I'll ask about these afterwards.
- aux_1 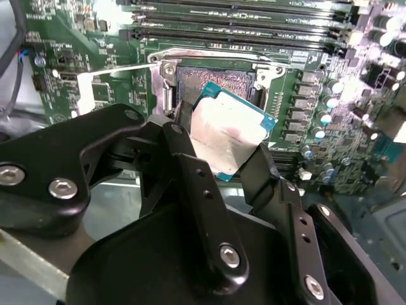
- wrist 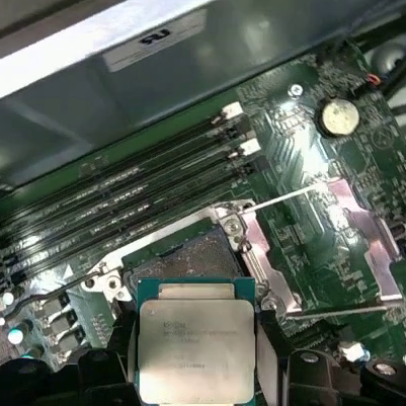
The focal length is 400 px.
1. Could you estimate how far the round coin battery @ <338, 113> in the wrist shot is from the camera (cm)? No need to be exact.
22 cm.
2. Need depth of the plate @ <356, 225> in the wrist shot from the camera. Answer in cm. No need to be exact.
17 cm.
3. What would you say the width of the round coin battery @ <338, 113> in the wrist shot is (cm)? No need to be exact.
2 cm.
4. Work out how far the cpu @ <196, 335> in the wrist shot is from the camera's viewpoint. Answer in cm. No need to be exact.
15 cm.
